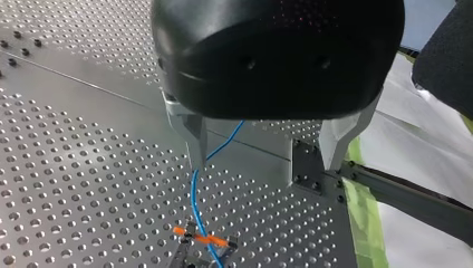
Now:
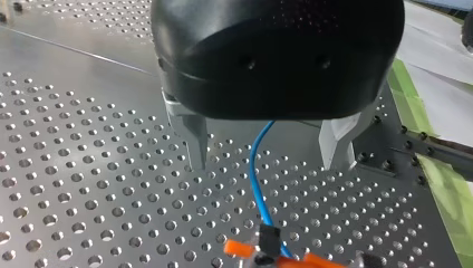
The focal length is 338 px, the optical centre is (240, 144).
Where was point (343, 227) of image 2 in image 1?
[273, 229]
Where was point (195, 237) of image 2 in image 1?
[166, 230]
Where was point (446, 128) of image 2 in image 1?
[373, 158]
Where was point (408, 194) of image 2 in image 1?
[329, 209]
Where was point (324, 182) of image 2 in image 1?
[265, 196]
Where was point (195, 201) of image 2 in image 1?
[168, 205]
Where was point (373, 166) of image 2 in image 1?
[304, 186]
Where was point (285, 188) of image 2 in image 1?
[235, 199]
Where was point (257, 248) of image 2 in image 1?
[185, 230]
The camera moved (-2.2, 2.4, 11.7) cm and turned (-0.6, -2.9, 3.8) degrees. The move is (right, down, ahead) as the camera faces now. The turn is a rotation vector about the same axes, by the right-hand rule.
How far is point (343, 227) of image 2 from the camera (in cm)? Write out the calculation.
Match in image 1: (273, 229)
Lens distortion: small
With the camera's turn undone = (273, 229) rotated by (0.6, 2.9, -3.8) degrees = (296, 223)
Disparity in x = 296 - 343 = -47 px
Pixels from centre = 296 - 240 = 56 px
Depth = (focal length * move right - pixels from centre * move ahead) / disparity = (338 * (-2.2) - 56 * 11.7) / (-47) = (-743.6 - 655.2) / (-47) = -1398.8 / (-47) = 29.8 cm
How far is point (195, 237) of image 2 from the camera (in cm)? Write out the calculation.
Match in image 1: (166, 230)
Lens distortion: small
With the camera's turn undone = (166, 230) rotated by (0.6, 2.9, -3.8) degrees = (190, 230)
Disparity in y = 230 - 237 = -7 px, too small to triangulate
Depth by eye ≈ 25.7 cm
